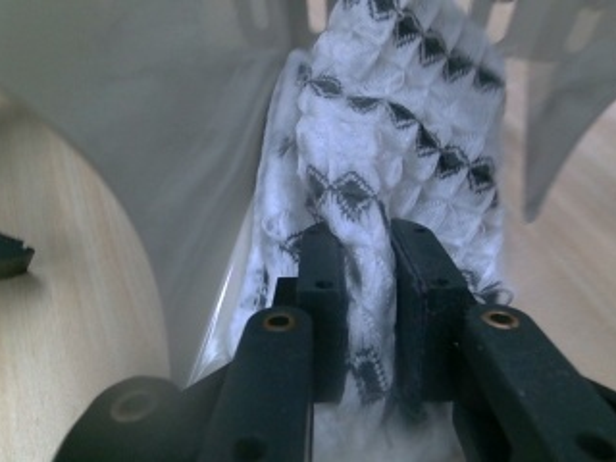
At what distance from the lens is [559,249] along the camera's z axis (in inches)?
5.05

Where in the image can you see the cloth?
[391, 124]

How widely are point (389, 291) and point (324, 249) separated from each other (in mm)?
16

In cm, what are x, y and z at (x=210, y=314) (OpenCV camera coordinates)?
(-2.5, 2.2, 11.1)

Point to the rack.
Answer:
(141, 124)

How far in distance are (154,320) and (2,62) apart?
8.2cm

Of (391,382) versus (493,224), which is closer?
(391,382)

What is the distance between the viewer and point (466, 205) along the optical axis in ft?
0.380

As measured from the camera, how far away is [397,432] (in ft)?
0.269

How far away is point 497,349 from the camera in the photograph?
5.9cm

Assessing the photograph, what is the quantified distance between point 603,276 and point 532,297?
24 mm

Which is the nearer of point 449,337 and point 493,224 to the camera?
point 449,337

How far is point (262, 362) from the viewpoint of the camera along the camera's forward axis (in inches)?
2.33

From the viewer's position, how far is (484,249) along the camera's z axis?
0.357 ft

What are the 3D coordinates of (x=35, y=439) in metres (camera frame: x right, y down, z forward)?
(-0.071, 0.055, 0.112)

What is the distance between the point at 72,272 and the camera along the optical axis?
139mm

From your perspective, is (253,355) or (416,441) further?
(416,441)

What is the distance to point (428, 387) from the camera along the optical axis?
7.5cm
